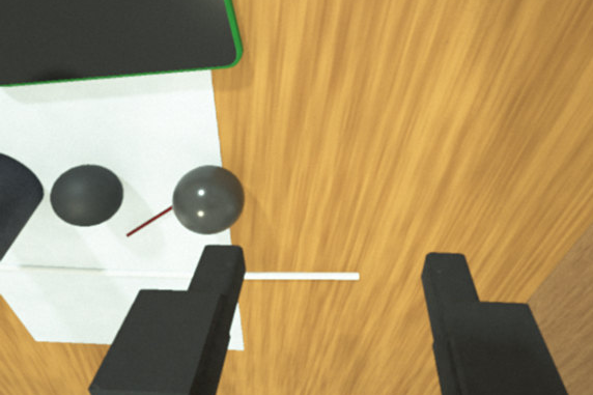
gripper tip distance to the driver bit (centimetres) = 19.0
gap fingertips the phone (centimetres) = 15.5
